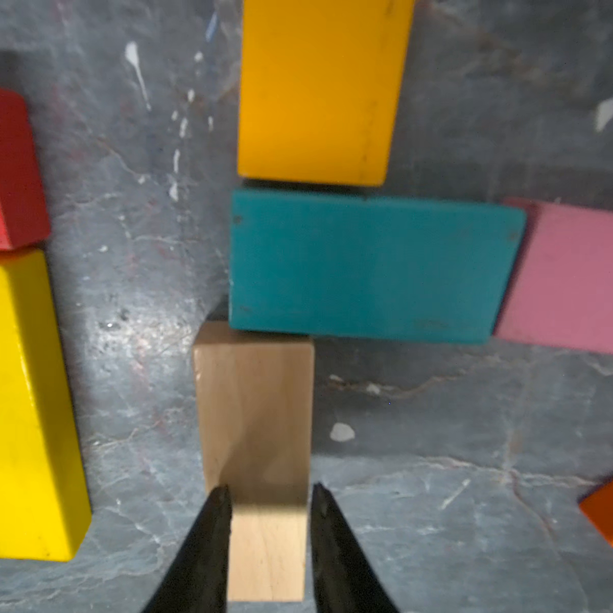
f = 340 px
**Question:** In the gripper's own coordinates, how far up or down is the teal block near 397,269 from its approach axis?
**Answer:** Up by 6.2 centimetres

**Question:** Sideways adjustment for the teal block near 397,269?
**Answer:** Right by 2.4 centimetres

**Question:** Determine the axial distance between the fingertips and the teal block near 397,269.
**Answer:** 0.7 centimetres

